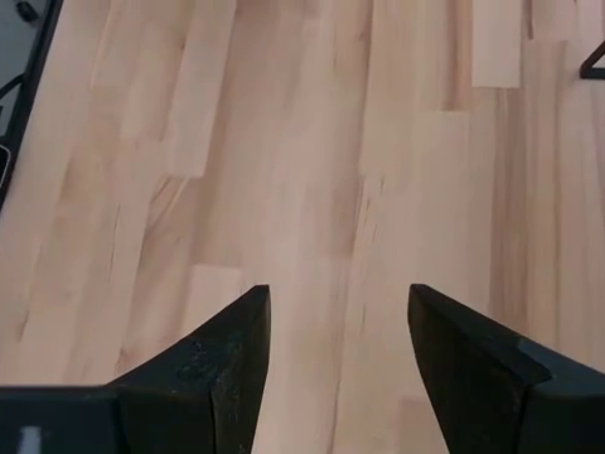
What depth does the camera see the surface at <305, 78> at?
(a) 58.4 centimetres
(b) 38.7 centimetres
b
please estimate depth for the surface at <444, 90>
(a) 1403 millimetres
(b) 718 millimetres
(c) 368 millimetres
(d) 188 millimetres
c
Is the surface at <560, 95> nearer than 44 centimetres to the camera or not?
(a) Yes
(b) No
a
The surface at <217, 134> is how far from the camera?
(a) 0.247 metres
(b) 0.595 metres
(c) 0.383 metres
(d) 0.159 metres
c
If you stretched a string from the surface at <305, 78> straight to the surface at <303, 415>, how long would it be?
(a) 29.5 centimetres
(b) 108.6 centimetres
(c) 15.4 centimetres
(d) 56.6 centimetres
a
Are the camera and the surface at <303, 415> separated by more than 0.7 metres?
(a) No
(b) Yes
a
